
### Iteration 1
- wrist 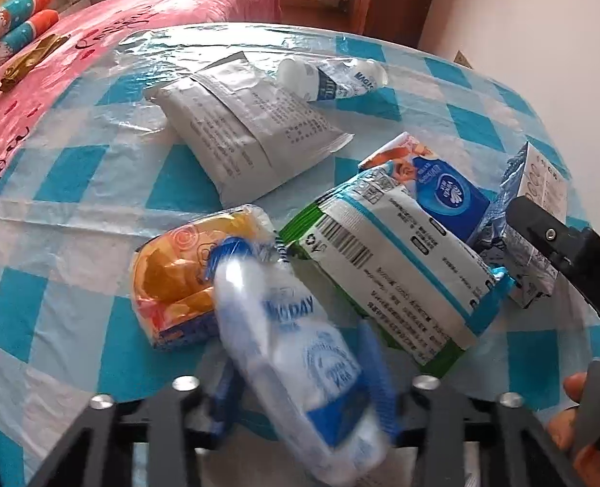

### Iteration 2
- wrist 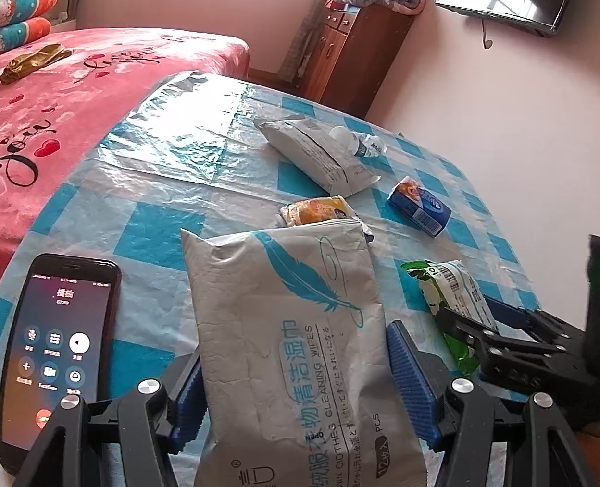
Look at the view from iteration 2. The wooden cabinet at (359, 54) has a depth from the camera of 139 cm.
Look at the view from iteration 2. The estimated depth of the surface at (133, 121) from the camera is 27 cm.

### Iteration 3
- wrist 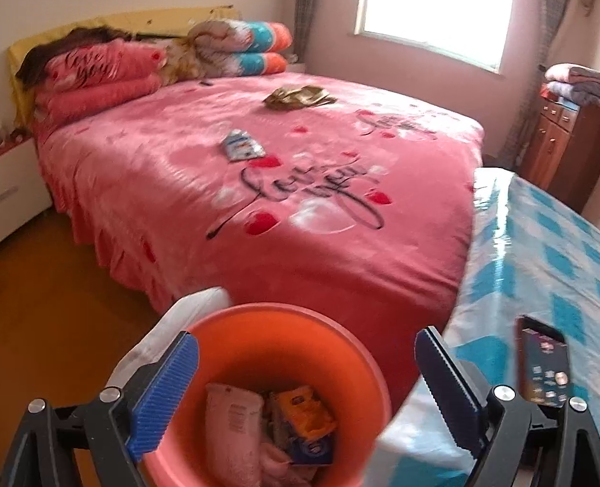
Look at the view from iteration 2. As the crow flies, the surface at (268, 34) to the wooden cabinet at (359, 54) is 124 cm.
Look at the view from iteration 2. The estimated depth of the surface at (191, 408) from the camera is 8 cm.
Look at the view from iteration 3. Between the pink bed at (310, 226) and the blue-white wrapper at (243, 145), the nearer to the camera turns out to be the pink bed.
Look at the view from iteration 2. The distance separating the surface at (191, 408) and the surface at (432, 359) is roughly 8 cm.
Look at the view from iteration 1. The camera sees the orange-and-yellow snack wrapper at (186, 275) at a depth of 13 cm.
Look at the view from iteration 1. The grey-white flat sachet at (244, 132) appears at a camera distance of 17 cm.
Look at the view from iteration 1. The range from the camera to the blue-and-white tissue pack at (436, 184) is 15 cm.
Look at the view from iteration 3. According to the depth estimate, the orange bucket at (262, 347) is 31 cm from the camera.
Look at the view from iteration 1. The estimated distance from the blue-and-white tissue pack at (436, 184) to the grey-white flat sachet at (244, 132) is 12 cm.
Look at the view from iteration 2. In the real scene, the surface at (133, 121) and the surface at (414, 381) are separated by 34 cm, point to point.
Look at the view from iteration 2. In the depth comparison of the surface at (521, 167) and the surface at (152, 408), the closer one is the surface at (152, 408).
